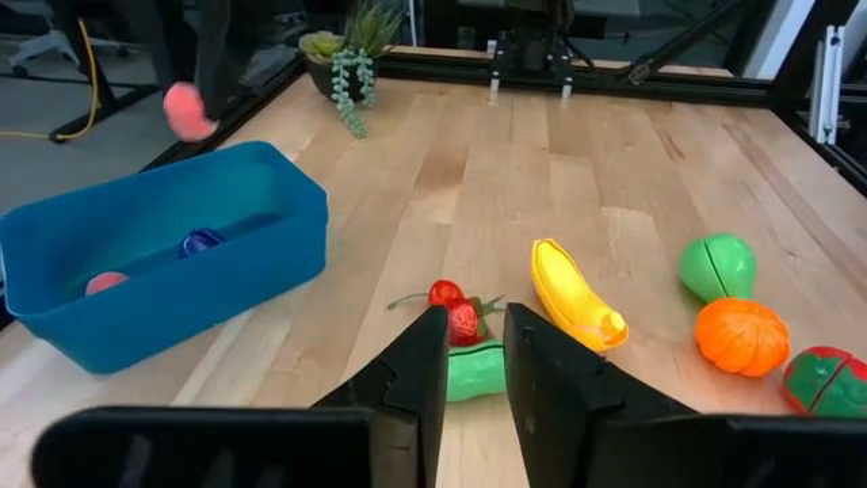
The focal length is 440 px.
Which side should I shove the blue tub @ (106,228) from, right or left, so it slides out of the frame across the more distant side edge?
left
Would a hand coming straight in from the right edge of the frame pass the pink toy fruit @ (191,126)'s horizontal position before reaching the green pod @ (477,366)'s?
no
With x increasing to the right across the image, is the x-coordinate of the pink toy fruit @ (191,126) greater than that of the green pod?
no
